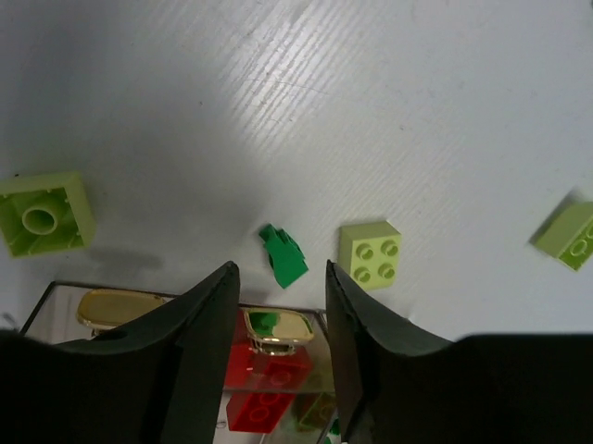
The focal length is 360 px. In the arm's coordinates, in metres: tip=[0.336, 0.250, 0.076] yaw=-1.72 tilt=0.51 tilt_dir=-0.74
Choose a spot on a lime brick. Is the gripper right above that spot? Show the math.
Lime brick: pixel (369, 245)
Spot straight below the gripper: (252, 208)
Error right in the picture ~ 0.064 m
Error up in the picture ~ -0.022 m
Picture right, in the arm's axes = (cos(yaw), sin(yaw)) = (cos(-1.72), sin(-1.72)) = (-0.149, -0.989)
Picture up, in the arm's axes = (-sin(yaw), cos(yaw)) = (0.989, -0.149)
Move = error right * picture right + error up * picture up = 0.064 * (-0.149, -0.989) + (-0.022) * (0.989, -0.149) = (-0.031, -0.060) m
Target = tip + move = (0.336, 0.250) + (-0.031, -0.060) = (0.305, 0.190) m
Distance to move = sqrt((-0.031)**2 + (-0.060)**2) = 0.068 m
Lined up (within 0.02 m)? 0.068 >= 0.02, so no
